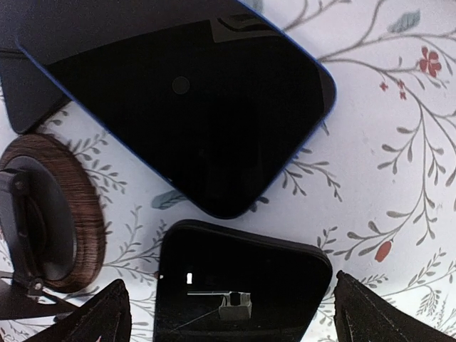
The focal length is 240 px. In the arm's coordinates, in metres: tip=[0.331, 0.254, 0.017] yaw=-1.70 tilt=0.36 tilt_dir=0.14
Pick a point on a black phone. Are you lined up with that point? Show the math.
Black phone: at (233, 285)
Going straight down, the gripper lands at: (232, 289)
Gap right in the picture ≈ 0.000 m
Gap up in the picture ≈ 0.002 m
Picture right, in the arm's axes = (cos(yaw), sin(yaw)) = (cos(-1.70), sin(-1.70)) = (-0.129, -0.992)
Picture up, in the arm's axes = (-sin(yaw), cos(yaw)) = (0.992, -0.129)
Move = gap right · picture right + gap up · picture up = 0.000 · (-0.129, -0.992) + 0.002 · (0.992, -0.129) = (0.002, 0.000) m
Target = tip + move = (0.331, 0.254) + (0.002, 0.000) = (0.333, 0.254) m
Length of the move = √(0.002² + 0.000²) = 0.002 m
Lined up (within 0.02 m)? 0.002 < 0.02, so yes
